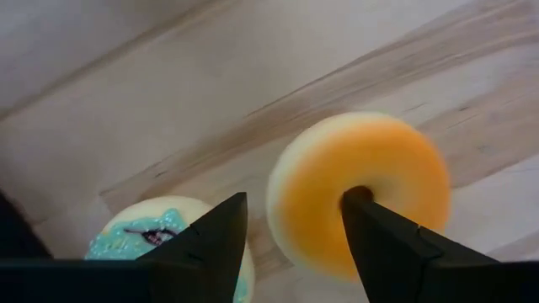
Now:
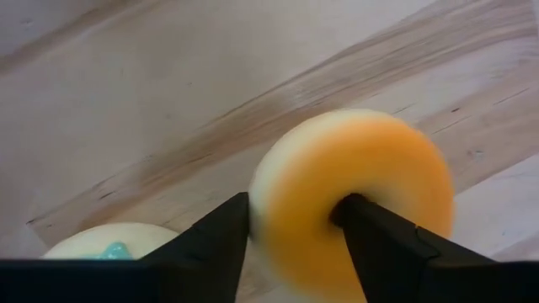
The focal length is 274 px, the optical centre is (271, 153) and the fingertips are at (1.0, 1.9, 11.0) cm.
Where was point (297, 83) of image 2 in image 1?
[321, 84]
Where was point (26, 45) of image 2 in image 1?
[110, 51]
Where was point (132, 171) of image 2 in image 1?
[181, 155]
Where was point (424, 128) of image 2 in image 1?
[434, 125]
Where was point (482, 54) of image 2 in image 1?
[489, 59]
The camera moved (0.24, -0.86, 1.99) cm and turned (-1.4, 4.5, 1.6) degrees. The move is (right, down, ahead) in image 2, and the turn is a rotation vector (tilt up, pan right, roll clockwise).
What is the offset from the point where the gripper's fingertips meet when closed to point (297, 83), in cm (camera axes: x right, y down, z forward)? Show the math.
Match in image 1: (321, 84)
Lens distortion: small
With the camera's turn undone = (321, 84) rotated by (1.4, -4.5, -1.6) degrees = (297, 77)
Shift in y = 77 - 83 = -6 px, too small to triangulate
Estimated depth ~ 10.9 cm
Right of the camera = (x - centre x) * depth / focal length = (297 - 271) * 10.9 / 274 = 1.0 cm
Down from the camera = (y - centre y) * depth / focal length = (83 - 153) * 10.9 / 274 = -2.8 cm
From the fingertips = (right, down, depth) - fingertips = (1.0, -2.8, 10.9) - (1.0, 1.9, 11.0) = (0.0, -4.7, -0.1) cm
Between the fingers? no
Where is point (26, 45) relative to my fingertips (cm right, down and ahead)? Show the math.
Match in image 1: (110, 51)
Lens distortion: small
With the camera's turn undone = (110, 51) rotated by (1.4, -4.5, -1.6) degrees = (75, 43)
Shift in x = 75 - 26 = 49 px
Pixels from centre = 75 - 271 = -196 px
Depth = (focal length * move right - pixels from centre * move ahead) / shift = (274 * 0.24 - (-196) * 1.99) / 49 = (65.76 - (-390.04)) / 49 = 455.8 / 49 = 9.3 cm
Right of the camera ~ -8.5 cm
Down from the camera ~ -3.7 cm
From the fingertips = (right, down, depth) - fingertips = (-8.5, -3.7, 9.3) - (1.0, 1.9, 11.0) = (-9.5, -5.6, -1.7) cm
Between the fingers? no
